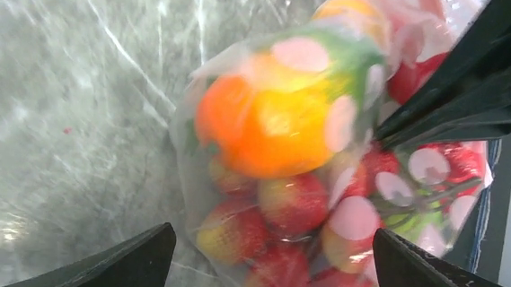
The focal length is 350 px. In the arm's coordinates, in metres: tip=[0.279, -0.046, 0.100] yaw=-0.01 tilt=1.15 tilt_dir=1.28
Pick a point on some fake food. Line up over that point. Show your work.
Fake food: pixel (270, 128)
Spot straight below the gripper: (232, 239)
Gap right in the image ≈ -0.008 m (measured in the arm's xy plane; from this camera angle, the point appears right of the landing spot)
Gap up in the image ≈ 0.043 m
Image right, in the arm's axes = (cos(yaw), sin(yaw)) = (cos(-0.01), sin(-0.01)) = (1.000, -0.010)
Image up, in the arm's axes = (-sin(yaw), cos(yaw)) = (0.010, 1.000)
Move = gap right · image right + gap up · image up = -0.008 · (1.000, -0.010) + 0.043 · (0.010, 1.000) = (-0.008, 0.043) m
Goal = tip + move = (0.279, -0.046) + (-0.008, 0.043) = (0.271, -0.003) m
Distance to move = √((-0.008)² + 0.043²) = 0.044 m
Already lined up (within 0.02 m)? 0.044 ≥ 0.02, so no
